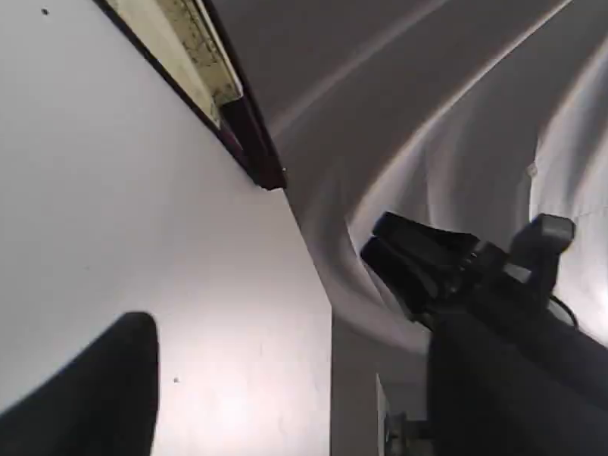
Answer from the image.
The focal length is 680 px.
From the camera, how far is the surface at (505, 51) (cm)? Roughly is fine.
The surface at (505, 51) sits about 154 cm away.
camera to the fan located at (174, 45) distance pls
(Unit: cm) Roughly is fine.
About 47 cm from the camera.
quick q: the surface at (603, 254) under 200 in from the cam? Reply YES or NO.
YES
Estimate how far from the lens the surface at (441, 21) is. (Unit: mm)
Depth: 1489 mm.
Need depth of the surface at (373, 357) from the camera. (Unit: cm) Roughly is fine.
Roughly 263 cm from the viewpoint.
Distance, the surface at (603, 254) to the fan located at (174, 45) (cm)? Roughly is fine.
~213 cm
